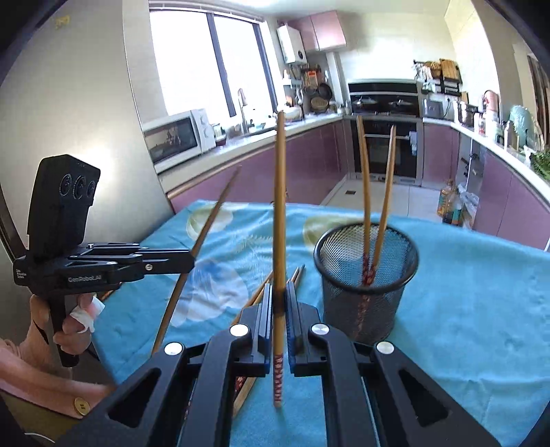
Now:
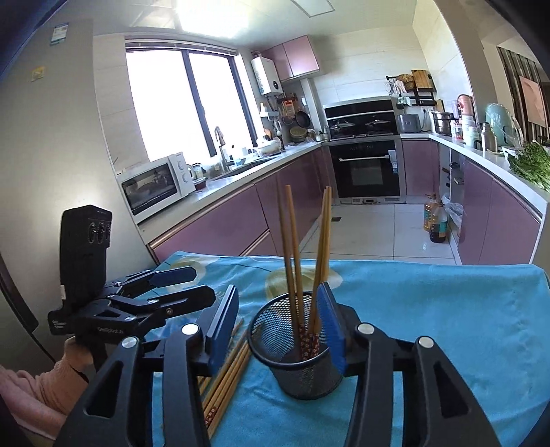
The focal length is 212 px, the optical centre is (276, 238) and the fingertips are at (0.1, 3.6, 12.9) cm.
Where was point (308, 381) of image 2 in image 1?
[361, 318]
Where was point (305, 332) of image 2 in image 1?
[368, 266]
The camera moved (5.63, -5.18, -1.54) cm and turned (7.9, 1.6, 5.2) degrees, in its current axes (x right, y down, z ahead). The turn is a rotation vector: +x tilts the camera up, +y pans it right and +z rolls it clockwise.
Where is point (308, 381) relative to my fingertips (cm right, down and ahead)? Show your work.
Match in image 1: (361, 318)
Lens distortion: too large to triangulate
Depth ~ 16.4 cm
Right of the camera ~ 3.0 cm
Down from the camera ~ 13.4 cm
From the fingertips = (right, down, depth) - fingertips = (3.0, 13.4, 16.4) - (0.1, 3.6, 12.9) = (2.9, 9.8, 3.5) cm
Between the fingers? no
